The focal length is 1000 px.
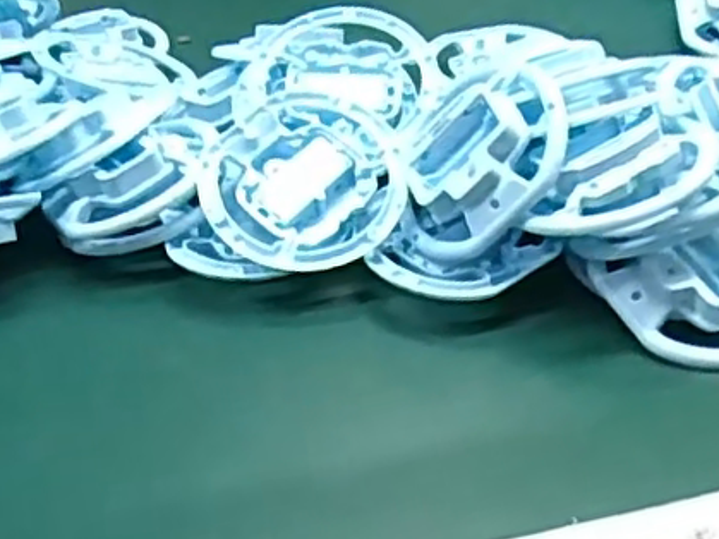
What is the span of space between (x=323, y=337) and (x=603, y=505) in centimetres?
15.4

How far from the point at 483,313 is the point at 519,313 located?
0.018 metres

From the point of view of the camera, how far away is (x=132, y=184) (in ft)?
1.724

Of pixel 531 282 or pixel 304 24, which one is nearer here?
pixel 531 282

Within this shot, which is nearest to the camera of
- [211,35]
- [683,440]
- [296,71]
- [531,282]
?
[683,440]

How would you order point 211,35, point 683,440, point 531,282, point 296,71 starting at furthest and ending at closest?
1. point 211,35
2. point 296,71
3. point 531,282
4. point 683,440

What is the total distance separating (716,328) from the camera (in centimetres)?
47.7

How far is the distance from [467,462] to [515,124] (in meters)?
0.164

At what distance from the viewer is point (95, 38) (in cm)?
70.4

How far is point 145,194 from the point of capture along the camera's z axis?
1.721ft

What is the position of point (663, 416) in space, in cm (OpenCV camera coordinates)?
(14.1, 6.8, 46.8)

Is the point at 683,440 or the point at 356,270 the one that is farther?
the point at 356,270

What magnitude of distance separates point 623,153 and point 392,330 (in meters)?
0.139

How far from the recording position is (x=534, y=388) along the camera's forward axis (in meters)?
0.483

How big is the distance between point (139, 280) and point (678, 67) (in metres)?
0.343

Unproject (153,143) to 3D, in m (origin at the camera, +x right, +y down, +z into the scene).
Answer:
(-0.109, -0.067, 0.529)

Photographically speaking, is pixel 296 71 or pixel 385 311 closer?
pixel 385 311

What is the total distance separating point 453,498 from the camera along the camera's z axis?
1.550 feet

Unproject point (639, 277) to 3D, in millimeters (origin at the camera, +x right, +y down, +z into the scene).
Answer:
(135, 4, 487)

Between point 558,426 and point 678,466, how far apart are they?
56 millimetres

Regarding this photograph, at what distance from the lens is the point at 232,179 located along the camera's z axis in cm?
52.0

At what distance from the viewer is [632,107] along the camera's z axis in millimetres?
506

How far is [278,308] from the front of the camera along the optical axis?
1.649 feet
